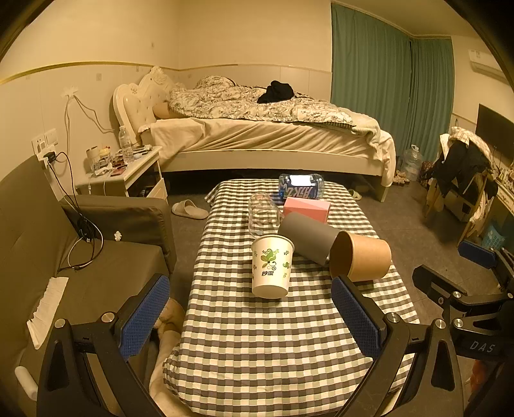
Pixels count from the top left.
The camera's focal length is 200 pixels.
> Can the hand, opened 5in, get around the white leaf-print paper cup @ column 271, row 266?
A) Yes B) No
A
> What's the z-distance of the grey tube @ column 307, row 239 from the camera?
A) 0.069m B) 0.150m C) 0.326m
C
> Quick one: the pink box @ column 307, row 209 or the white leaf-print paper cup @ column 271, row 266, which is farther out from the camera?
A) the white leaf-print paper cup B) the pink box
B
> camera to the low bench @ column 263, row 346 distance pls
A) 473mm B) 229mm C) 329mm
B
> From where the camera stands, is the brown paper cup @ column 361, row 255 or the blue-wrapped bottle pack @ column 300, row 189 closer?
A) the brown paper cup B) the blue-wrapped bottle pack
A
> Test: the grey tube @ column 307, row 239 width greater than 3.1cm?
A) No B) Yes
B
